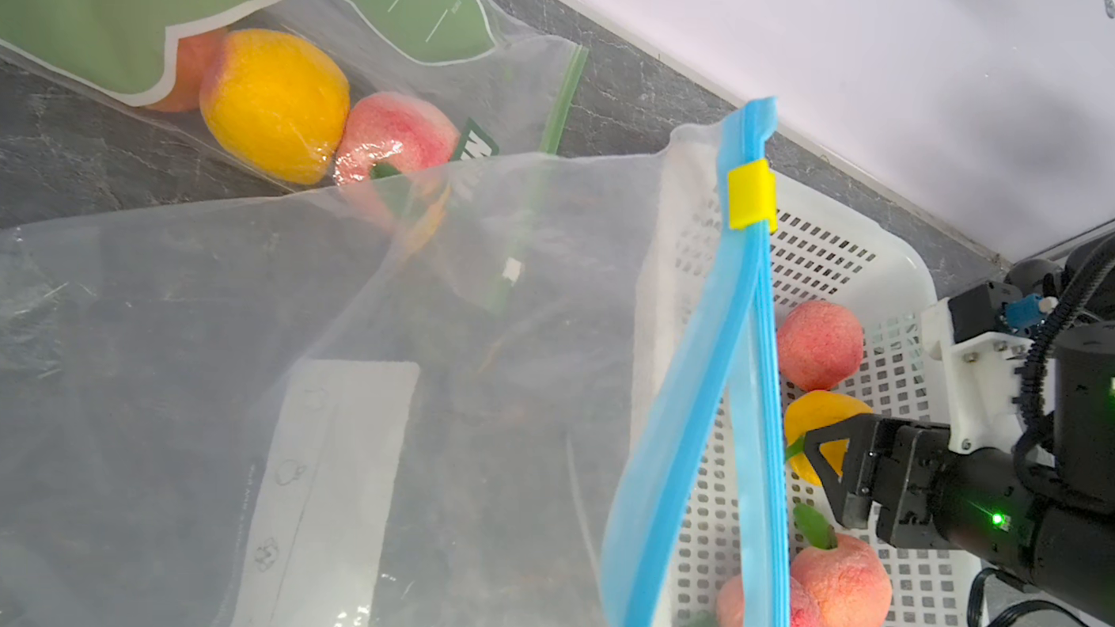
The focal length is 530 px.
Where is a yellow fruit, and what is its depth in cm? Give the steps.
Location: (273, 85)
Opposite edges: (247, 161), (307, 42)
Size in pixels = √((307 − 247)² + (161 − 42)²) = 133 px
True size ≈ 6.8 cm
Depth = focal length × true size ÷ size in pixels = 530 × 6.8 ÷ 133 = 27.1 cm
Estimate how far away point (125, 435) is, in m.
0.262
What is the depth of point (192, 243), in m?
0.296
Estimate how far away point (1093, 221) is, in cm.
70.1
